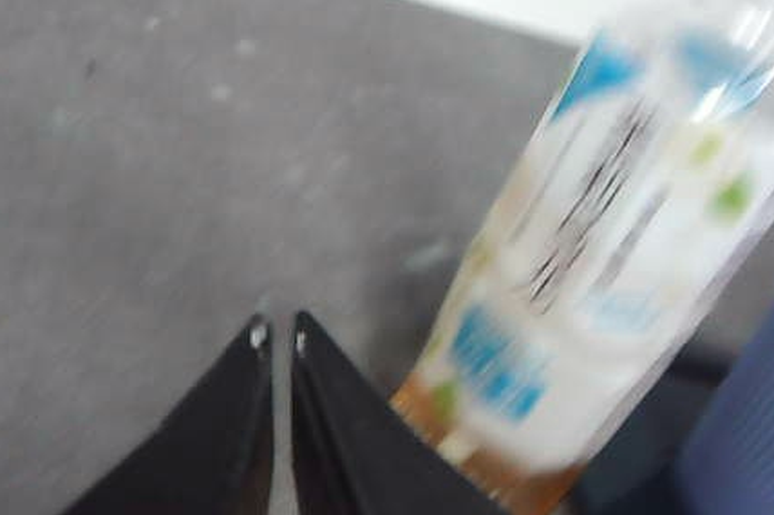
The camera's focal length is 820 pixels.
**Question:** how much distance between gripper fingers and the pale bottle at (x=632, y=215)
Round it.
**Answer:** About 12 centimetres.

